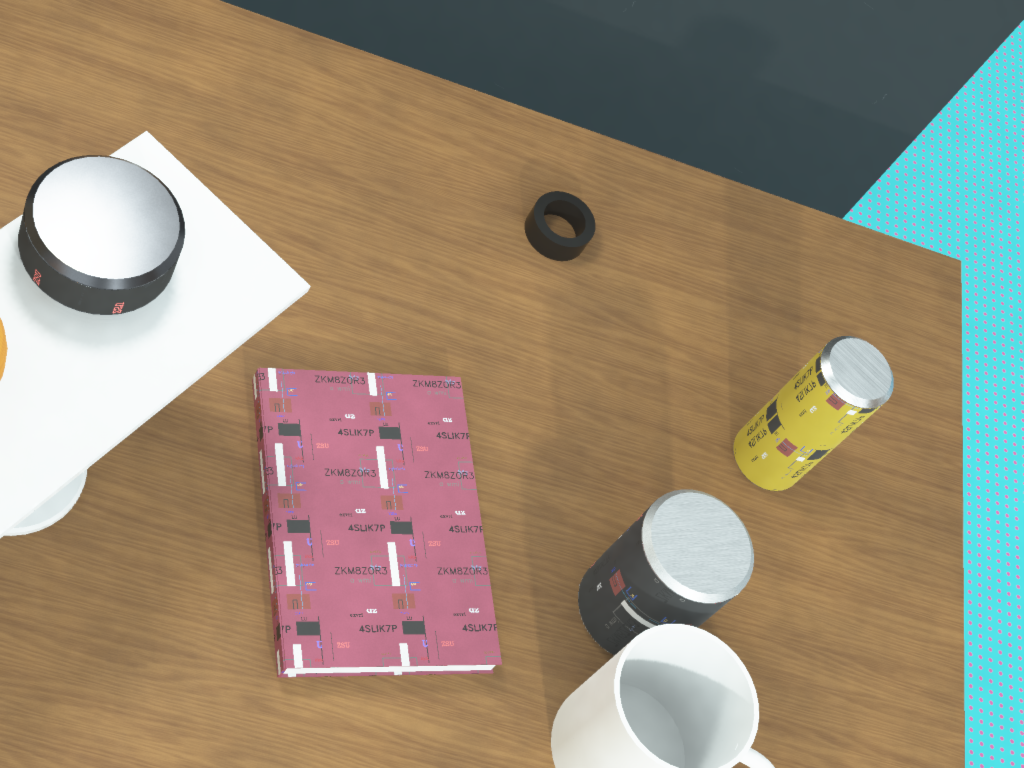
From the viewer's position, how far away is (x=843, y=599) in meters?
1.23

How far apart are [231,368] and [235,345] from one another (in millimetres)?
163

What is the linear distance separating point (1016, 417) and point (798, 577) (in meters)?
1.18

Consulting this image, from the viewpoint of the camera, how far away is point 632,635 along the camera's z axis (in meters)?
1.11

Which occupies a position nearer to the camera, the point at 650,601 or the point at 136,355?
the point at 136,355

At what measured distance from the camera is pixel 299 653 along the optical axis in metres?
1.05

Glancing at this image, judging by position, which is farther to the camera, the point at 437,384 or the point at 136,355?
the point at 437,384

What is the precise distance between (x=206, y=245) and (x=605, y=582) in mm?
321

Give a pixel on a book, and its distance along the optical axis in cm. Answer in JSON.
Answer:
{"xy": [372, 525], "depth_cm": 111.1}

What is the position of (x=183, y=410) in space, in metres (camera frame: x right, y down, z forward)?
(-0.205, 0.017, 1.122)

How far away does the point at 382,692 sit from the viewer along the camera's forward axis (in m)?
1.08

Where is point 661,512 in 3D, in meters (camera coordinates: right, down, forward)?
(0.090, 0.077, 1.077)

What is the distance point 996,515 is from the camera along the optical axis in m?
2.22

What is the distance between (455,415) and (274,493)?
0.454 feet

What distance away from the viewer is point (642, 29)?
5.058ft

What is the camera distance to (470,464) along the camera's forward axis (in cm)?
115.7

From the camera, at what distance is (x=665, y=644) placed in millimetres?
1077
